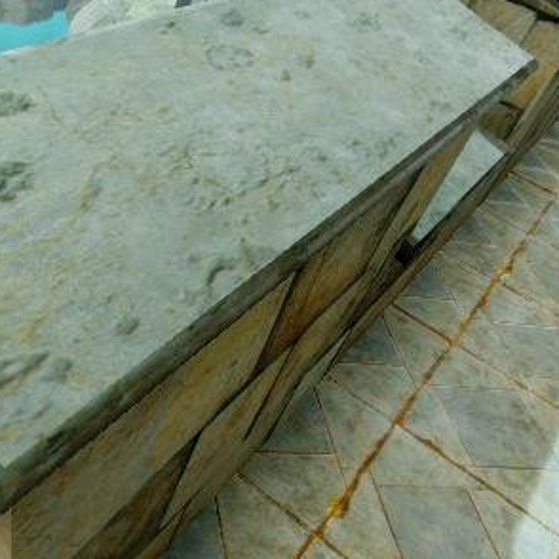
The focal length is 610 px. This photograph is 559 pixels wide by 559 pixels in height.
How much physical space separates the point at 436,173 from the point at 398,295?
1954 mm

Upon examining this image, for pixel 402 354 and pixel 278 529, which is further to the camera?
pixel 402 354

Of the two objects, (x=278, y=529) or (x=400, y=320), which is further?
(x=400, y=320)

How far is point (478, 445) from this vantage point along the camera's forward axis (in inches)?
138

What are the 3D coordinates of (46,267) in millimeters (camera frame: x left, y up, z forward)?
(340, 18, 852)

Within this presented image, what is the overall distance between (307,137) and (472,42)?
112 cm

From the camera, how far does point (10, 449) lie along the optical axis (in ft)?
2.14

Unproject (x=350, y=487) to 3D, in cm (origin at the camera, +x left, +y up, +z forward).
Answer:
(-34, -104, 300)

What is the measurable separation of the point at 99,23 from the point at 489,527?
1629 inches

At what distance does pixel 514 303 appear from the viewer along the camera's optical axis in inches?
185

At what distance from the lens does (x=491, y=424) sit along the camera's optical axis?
3.68m

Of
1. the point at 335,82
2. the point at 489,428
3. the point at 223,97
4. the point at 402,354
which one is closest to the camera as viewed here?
the point at 223,97

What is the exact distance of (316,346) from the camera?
8.33 feet

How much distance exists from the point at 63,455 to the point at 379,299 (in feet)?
9.45

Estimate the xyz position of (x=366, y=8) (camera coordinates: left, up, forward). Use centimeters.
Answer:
(-23, 80, 206)

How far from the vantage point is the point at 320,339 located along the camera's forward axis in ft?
8.21

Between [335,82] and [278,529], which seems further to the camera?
[278,529]

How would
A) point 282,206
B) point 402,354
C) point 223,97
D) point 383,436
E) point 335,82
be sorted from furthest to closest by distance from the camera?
point 402,354 → point 383,436 → point 335,82 → point 223,97 → point 282,206

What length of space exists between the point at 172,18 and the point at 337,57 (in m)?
0.47

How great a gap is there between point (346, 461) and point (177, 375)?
2.17m

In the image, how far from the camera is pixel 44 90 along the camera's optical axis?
111 centimetres

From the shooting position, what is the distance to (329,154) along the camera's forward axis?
141 centimetres

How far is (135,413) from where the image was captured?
107 centimetres
